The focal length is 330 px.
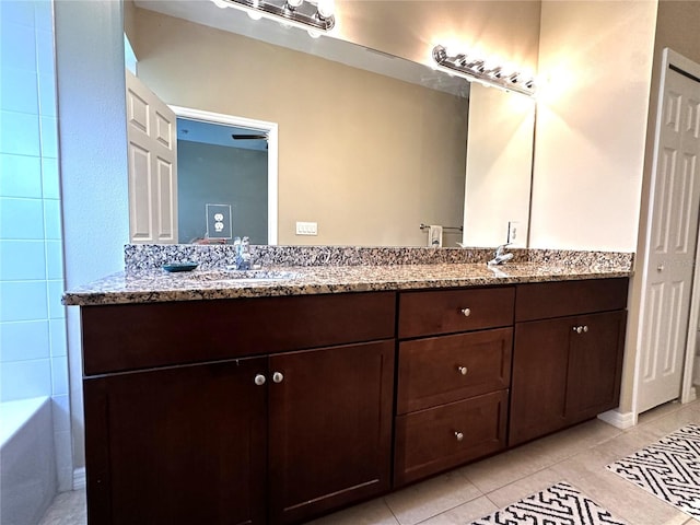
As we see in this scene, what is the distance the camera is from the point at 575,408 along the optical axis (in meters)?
1.63

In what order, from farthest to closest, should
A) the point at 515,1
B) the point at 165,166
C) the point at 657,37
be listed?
1. the point at 515,1
2. the point at 657,37
3. the point at 165,166

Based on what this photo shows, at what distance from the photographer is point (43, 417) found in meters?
1.22

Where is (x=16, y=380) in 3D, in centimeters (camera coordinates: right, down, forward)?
(-124, 44, 124)

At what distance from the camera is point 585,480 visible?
142cm

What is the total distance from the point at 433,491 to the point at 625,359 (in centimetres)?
129

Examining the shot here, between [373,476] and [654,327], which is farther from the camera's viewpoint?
[654,327]

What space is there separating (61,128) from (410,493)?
6.30 ft

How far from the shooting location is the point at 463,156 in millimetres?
2064

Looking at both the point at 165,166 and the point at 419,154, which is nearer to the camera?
the point at 165,166

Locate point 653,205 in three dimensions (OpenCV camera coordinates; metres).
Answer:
(1.57, -0.30, 1.73)

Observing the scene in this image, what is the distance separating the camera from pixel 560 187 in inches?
80.7

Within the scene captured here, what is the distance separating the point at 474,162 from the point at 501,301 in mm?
1115

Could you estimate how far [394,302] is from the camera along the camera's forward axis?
1111 millimetres

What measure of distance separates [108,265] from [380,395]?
3.71 feet

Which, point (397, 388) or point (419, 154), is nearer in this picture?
point (397, 388)

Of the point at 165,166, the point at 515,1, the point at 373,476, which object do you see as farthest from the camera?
the point at 515,1

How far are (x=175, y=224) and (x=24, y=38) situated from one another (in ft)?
2.61

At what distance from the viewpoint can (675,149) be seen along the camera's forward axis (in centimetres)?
177

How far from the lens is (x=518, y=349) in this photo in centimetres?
141

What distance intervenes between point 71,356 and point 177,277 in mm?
606

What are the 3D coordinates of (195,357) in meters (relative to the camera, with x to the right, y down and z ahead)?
(-0.41, 0.25, 0.88)

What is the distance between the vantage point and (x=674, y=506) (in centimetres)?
127
